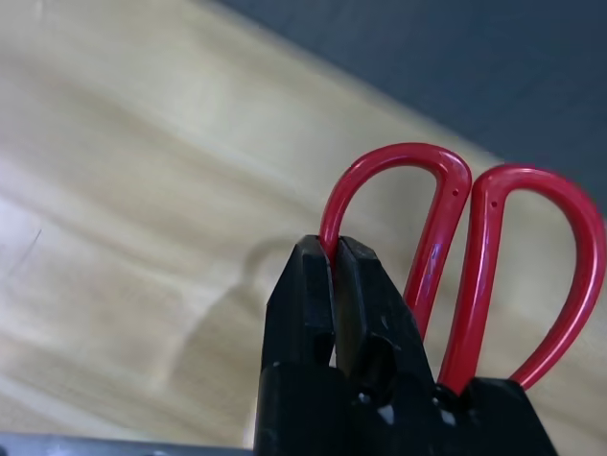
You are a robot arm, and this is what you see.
The spot at column 471, row 117: more than 37 centimeters from the lens or not?
no
Could you estimate how far the spot at column 363, row 196 is from the camera (centimetres)?
21.2 centimeters
The spot at column 19, row 409 to the spot at column 471, row 117, how far (centimetres)?
28.0 centimeters
